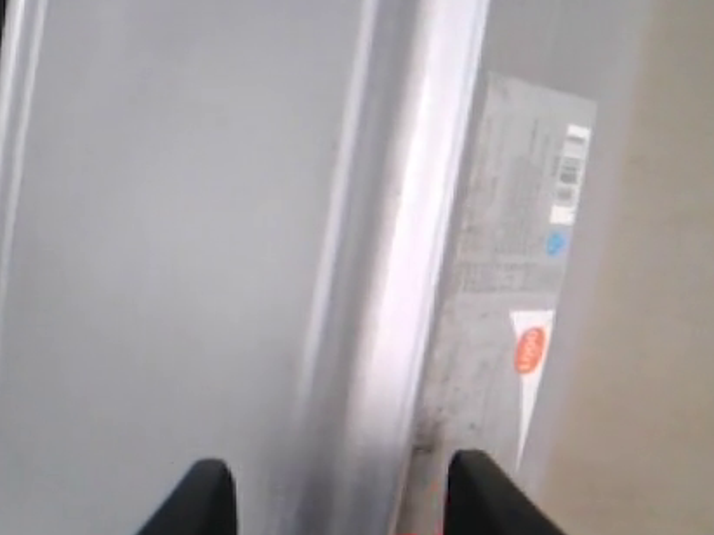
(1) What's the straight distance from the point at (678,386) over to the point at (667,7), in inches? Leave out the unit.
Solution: 2.6
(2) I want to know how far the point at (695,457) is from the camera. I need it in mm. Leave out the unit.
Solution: 146
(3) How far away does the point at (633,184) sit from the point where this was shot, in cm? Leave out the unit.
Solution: 15.7
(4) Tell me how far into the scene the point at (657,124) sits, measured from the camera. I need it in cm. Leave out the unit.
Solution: 15.4
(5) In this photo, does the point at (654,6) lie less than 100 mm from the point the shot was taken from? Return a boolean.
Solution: false
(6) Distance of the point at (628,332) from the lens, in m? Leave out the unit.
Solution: 0.157
